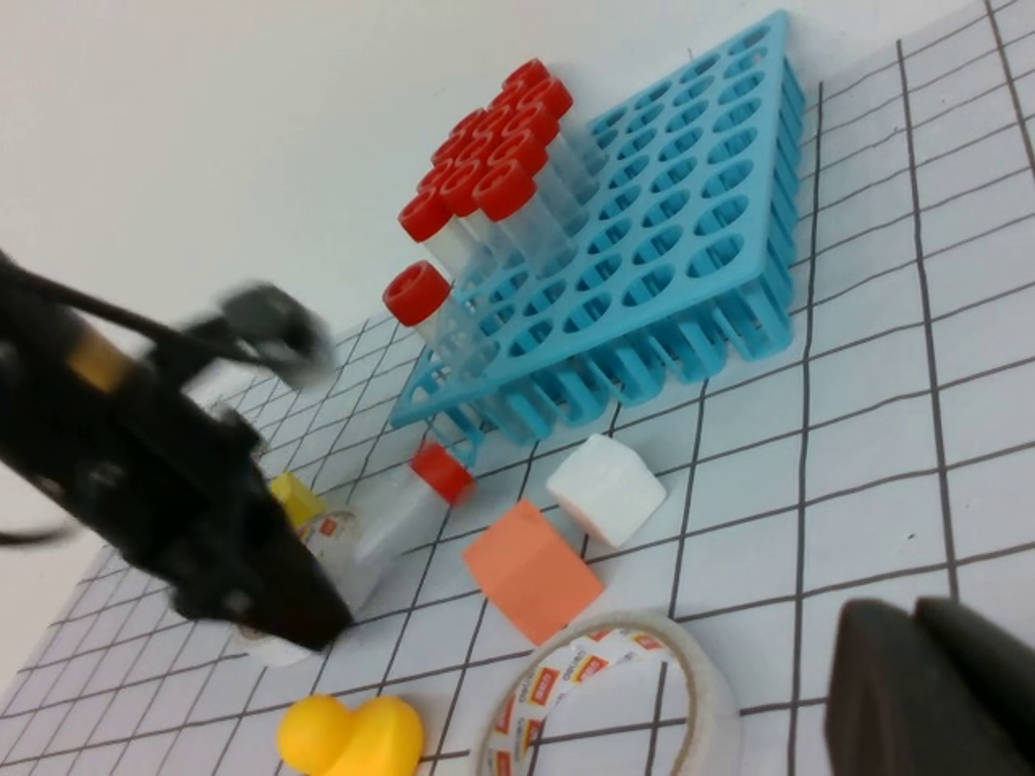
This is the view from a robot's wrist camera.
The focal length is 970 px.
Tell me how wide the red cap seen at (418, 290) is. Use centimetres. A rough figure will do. 3cm.
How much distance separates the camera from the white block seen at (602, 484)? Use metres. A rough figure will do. 0.40m.
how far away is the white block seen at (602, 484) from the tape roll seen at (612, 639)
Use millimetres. 71mm.
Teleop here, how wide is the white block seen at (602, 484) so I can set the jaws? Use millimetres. 41mm.
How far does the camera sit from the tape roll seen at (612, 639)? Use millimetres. 347mm.
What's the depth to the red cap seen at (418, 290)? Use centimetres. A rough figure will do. 45cm.
